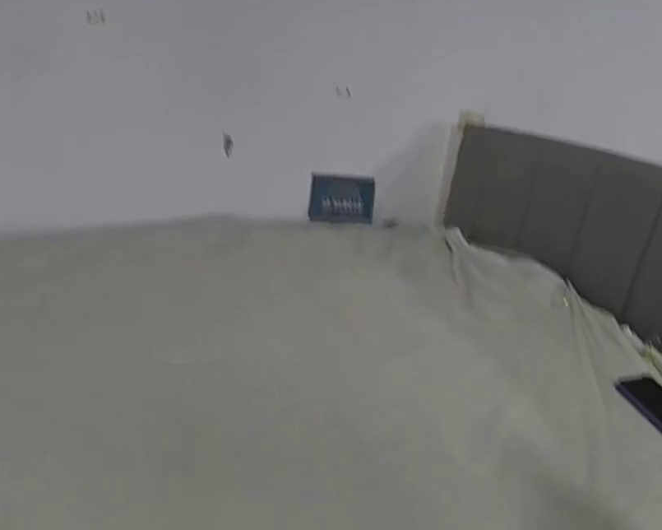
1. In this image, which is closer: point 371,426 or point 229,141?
Point 371,426 is closer.
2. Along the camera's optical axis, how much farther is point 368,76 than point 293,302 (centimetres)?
By about 49.9 centimeters.
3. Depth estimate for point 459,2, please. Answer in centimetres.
Around 115.7 centimeters.
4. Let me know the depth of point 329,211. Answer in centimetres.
I'd estimate 124.7 centimeters.
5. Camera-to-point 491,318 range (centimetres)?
About 67.2 centimeters.
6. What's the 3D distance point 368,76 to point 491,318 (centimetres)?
That's roughly 76.6 centimeters.
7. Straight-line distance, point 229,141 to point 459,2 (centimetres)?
72.9 centimeters
